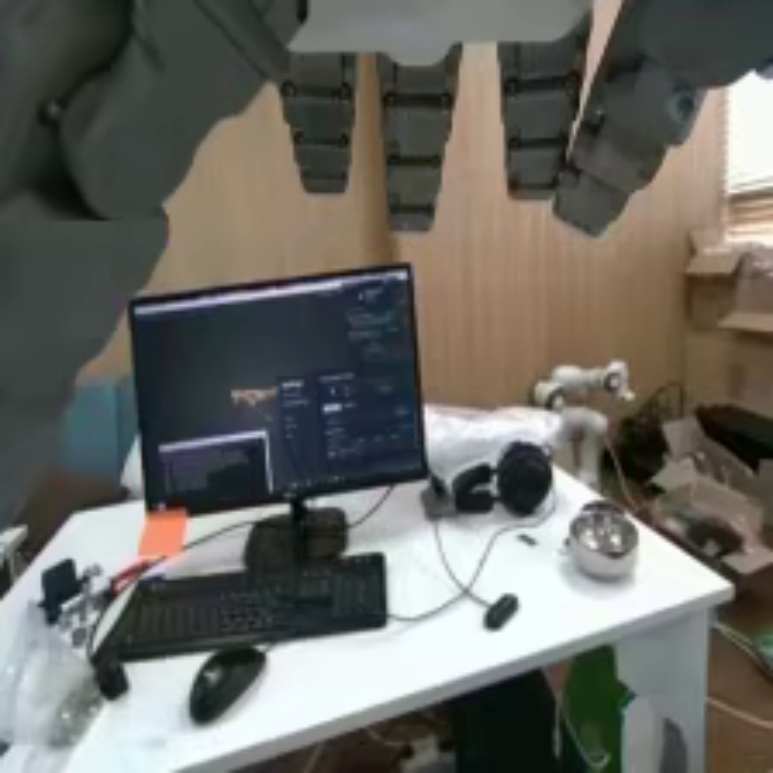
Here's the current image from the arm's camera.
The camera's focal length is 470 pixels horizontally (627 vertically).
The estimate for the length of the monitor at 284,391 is 53 cm.
